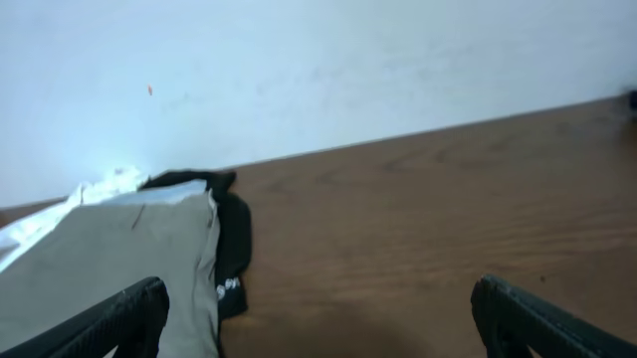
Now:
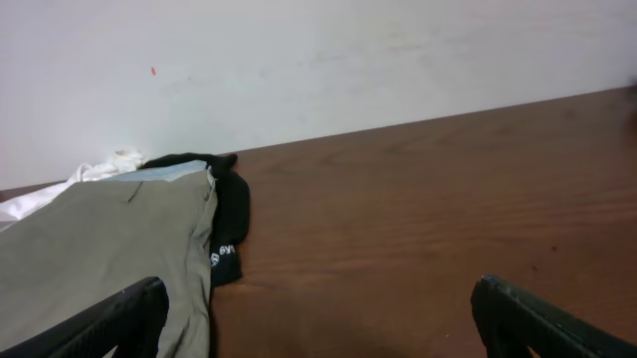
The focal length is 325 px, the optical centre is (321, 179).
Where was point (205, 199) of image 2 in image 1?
[208, 226]
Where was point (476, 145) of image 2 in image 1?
[472, 162]
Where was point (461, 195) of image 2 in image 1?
[458, 218]
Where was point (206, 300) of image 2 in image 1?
[215, 337]
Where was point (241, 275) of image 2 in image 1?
[246, 307]
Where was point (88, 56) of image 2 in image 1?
[84, 77]
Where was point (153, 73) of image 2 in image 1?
[150, 91]
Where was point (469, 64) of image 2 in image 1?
[465, 77]
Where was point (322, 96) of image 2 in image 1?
[320, 112]
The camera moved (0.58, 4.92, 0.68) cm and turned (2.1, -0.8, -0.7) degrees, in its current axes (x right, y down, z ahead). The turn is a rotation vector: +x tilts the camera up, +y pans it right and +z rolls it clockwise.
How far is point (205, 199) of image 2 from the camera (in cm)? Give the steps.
Match in image 1: (208, 226)
Lens distortion: small
Corrected for the turn = (208, 226) rotated by (-2.1, 0.8, 0.7) degrees = (212, 237)
Parallax in y = 237 - 199 = 38 px
Pixels from centre = 237 - 179 = 58 px
Depth = (focal length * move down - pixels from centre * move ahead) / parallax = (325 * 4.92 - 58 * 0.68) / 38 = (1599 - 39.44) / 38 = 1559.56 / 38 = 41.0 cm
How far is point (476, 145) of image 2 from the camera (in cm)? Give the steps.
Match in image 1: (472, 162)
Lens distortion: small
Corrected for the turn = (472, 162) rotated by (-2.1, 0.8, 0.7) degrees = (478, 176)
Parallax in y = 176 - 145 = 31 px
Pixels from centre = 176 - 179 = -3 px
Depth = (focal length * move down - pixels from centre * move ahead) / parallax = (325 * 4.92 - (-3) * 0.68) / 31 = (1599 - (-2.04)) / 31 = 1601.04 / 31 = 51.6 cm
